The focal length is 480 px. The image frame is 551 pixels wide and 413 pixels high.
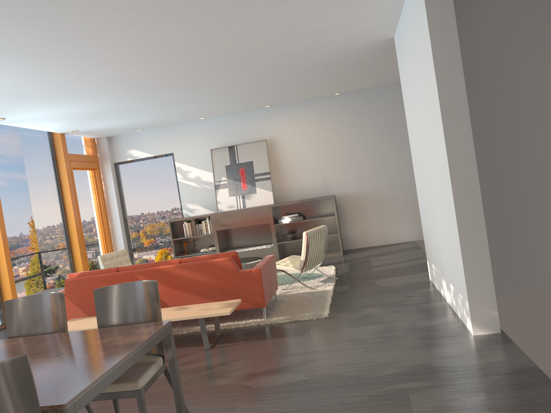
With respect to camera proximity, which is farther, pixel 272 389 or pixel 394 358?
pixel 394 358

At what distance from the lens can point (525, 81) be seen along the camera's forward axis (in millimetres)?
4771

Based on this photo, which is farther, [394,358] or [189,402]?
[394,358]

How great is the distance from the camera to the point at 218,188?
32.4ft

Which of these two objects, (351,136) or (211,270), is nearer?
(211,270)

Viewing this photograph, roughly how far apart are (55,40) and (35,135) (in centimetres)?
484

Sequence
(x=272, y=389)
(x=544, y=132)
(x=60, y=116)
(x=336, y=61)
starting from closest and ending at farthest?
(x=272, y=389), (x=544, y=132), (x=336, y=61), (x=60, y=116)

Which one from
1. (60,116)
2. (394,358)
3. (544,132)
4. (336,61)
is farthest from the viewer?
(60,116)

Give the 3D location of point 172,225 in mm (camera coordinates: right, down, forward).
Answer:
(-2110, 465, 9772)

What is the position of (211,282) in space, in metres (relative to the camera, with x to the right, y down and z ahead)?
(-0.71, 0.88, 5.27)

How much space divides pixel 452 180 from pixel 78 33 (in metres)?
3.57

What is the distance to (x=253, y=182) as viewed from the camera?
9.75 metres

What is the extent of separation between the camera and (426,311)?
15.8 ft

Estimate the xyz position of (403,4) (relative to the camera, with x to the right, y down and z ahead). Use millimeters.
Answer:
(1321, -2052, 4933)

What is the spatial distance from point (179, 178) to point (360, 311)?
20.2 ft

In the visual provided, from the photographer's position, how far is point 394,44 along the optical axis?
21.2 ft

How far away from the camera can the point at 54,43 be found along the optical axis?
4.52 m

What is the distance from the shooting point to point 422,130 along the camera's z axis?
197 inches

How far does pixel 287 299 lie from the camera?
20.1 feet

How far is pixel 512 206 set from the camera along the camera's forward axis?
4852 millimetres

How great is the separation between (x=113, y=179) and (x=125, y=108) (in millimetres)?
3011

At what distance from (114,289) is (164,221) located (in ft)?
23.8

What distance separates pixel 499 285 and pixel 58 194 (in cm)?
776
